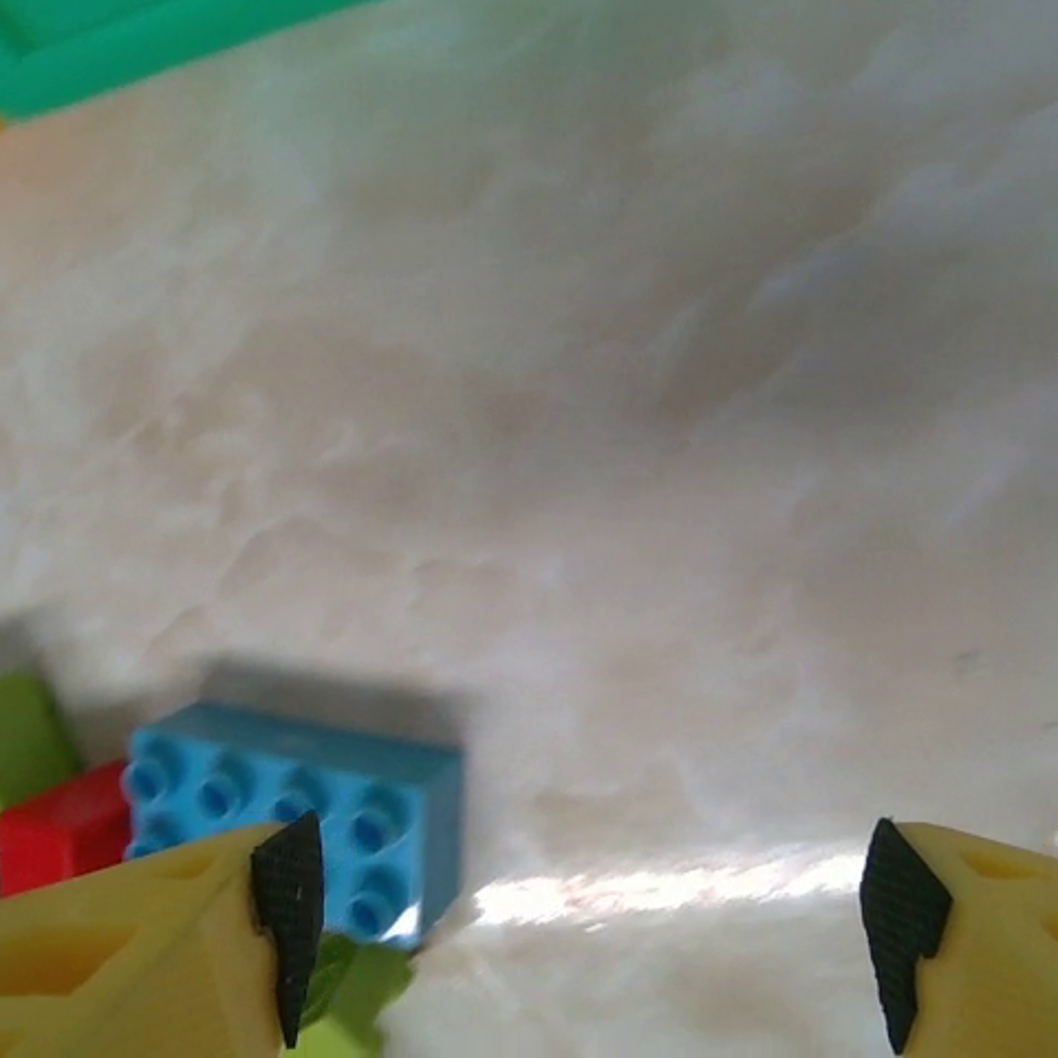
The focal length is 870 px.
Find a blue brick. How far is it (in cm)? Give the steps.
Pixel: (214, 770)
Endpoints: (125, 790), (459, 855)
Size in the image = sqrt((459 - 125)^2 + (855 - 790)^2) = 340 px
Physical size: about 6.7 cm
Distance = focal length * physical size / size in the image = 870 * 6.7 / 340 = 17.1 cm
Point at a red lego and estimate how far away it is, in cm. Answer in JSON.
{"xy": [67, 832], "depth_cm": 16.5}
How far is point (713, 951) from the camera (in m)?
0.16
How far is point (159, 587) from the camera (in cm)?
18.7
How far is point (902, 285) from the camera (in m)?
0.14
